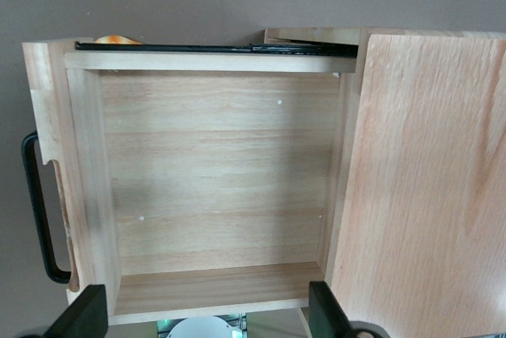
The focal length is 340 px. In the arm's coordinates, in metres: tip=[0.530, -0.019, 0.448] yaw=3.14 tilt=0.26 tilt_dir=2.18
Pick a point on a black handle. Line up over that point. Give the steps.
Black handle: pixel (42, 210)
Where the gripper would land: (186, 131)
Gap right in the picture ≈ -0.147 m
Gap up in the picture ≈ -0.058 m
Picture right, in the arm's axes = (cos(yaw), sin(yaw)) = (cos(3.14), sin(3.14)) = (-1.000, 0.002)
Picture up, in the arm's axes = (-sin(yaw), cos(yaw)) = (-0.002, -1.000)
Move = gap right · picture right + gap up · picture up = -0.147 · (-1.000, 0.002) + (-0.058) · (-0.002, -1.000) = (0.147, 0.058) m
Target = tip + move = (0.530, -0.019) + (0.147, 0.058) = (0.677, 0.039) m
Distance to move = √(0.147² + 0.058²) = 0.158 m
Lined up before the move (within 0.02 m)? 0.158 ≥ 0.02, so no
